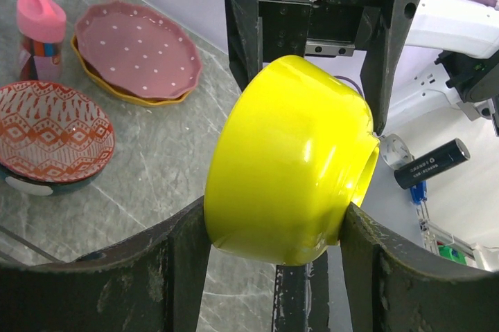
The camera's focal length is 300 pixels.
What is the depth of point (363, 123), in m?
0.13
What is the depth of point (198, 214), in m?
0.12
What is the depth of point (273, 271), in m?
0.50
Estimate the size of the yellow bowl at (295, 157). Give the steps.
Real span ~ 9.0 cm
Opposite edges: (246, 257), (335, 79)
Apparent span = sqrt((335 - 246)**2 + (257 - 79)**2) = 199 px
